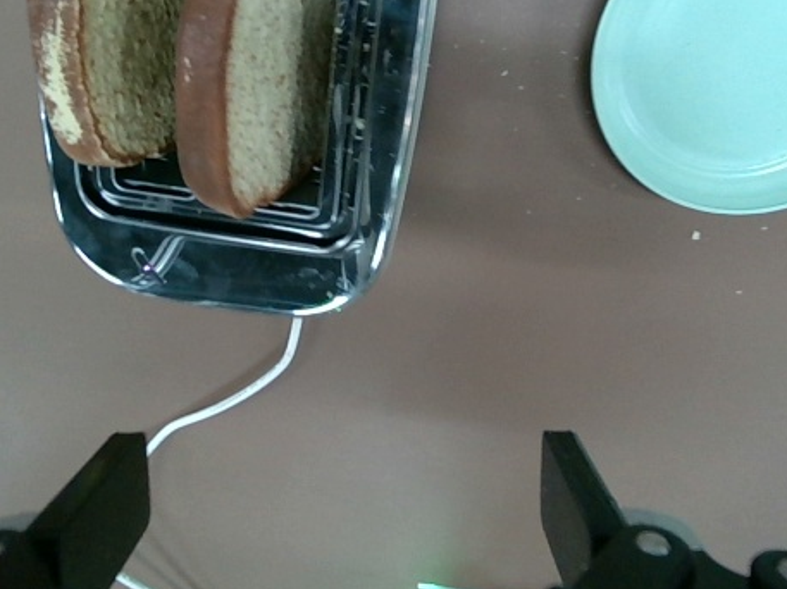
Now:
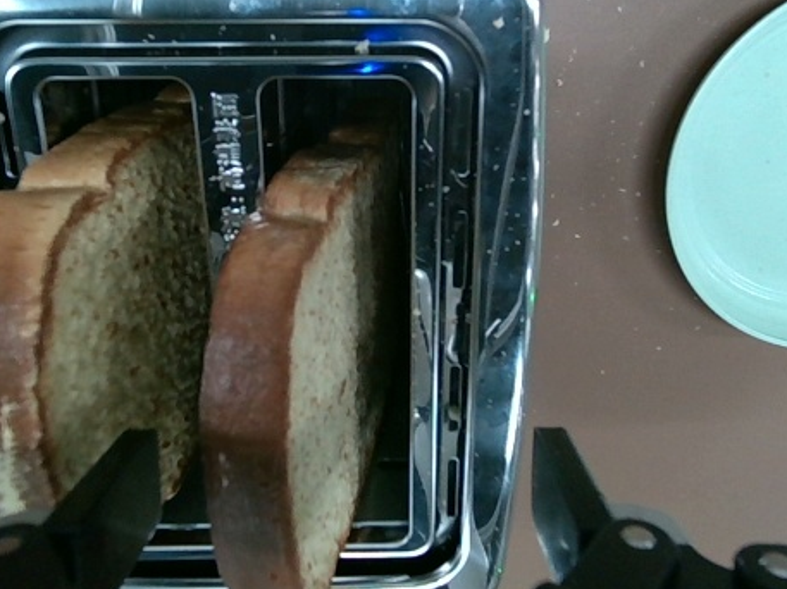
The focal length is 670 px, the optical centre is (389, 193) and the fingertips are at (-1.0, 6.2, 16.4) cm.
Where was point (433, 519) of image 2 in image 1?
[336, 204]
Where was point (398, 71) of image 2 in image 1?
out of view
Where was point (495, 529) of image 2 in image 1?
[380, 220]
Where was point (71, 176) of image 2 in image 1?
out of view
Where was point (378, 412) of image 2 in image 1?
[308, 119]
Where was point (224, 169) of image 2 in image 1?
out of view
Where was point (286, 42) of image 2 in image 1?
out of view
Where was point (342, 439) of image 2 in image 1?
[276, 117]
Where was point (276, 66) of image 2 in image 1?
out of view
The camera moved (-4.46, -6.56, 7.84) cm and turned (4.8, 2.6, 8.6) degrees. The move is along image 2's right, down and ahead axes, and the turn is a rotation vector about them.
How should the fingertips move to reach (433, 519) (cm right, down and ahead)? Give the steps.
Match in image 1: (336, 204)
Lens distortion: small
Corrected for the turn = (336, 204) rotated by (-4.8, -2.6, -8.6) degrees = (312, 271)
Parallax in y = 271 - 519 = -248 px
Pixels from centre = 271 - 193 = 78 px
Depth = (focal length * move down - pixels from centre * move ahead) / parallax = (670 * (-6.56) - 78 * 7.84) / (-248) = (-4395.2 - 611.52) / (-248) = -5006.72 / (-248) = 20.2 cm
Right of the camera = (x - centre x) * depth / focal length = (433 - 389) * 20.2 / 670 = 1.3 cm
Down from the camera = (y - centre y) * depth / focal length = (519 - 193) * 20.2 / 670 = 9.8 cm
Offset = (right, down, depth) - fingertips = (1.3, 9.8, 20.2) - (-1.0, 6.2, 16.4) = (2.3, 3.6, 3.8) cm
Would closing now pinch that exact spot? no
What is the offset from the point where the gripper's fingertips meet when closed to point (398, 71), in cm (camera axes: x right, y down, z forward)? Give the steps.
Match in image 1: out of view, so can't triangulate
Depth by eye ~ 15.5 cm
Right of the camera = (x - centre x) * depth / focal length = (398 - 389) * 15.5 / 670 = 0.2 cm
Down from the camera = (y - centre y) * depth / focal length = (71 - 193) * 15.5 / 670 = -2.8 cm
Offset = (right, down, depth) - fingertips = (0.2, -2.8, 15.5) - (-1.0, 6.2, 16.4) = (1.2, -9.0, -0.9) cm
Would closing now pinch that exact spot? no
